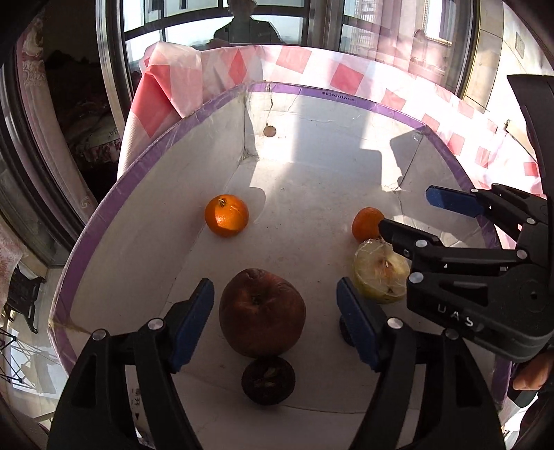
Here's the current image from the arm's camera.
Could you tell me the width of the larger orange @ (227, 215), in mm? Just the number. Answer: 43
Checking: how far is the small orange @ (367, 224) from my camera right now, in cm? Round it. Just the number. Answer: 20
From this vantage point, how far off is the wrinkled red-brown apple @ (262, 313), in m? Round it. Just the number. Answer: 0.13
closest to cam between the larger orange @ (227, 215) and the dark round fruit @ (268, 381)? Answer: dark round fruit
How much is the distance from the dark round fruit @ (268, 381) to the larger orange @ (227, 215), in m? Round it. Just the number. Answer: 0.15
